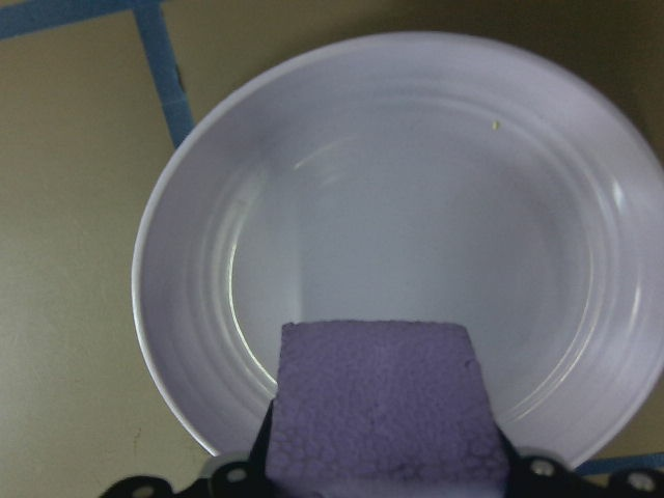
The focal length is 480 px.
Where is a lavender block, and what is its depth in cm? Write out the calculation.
Pixel: (381, 414)
Edges: (274, 409), (490, 409)
Size in the image = 490 - 274 = 216 px
Actual size ~ 5.4 cm
Depth = focal length * actual size / size in the image = 480 * 5.4 / 216 = 12.0 cm
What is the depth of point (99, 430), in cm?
23.8
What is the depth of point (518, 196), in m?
0.181
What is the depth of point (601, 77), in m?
0.167
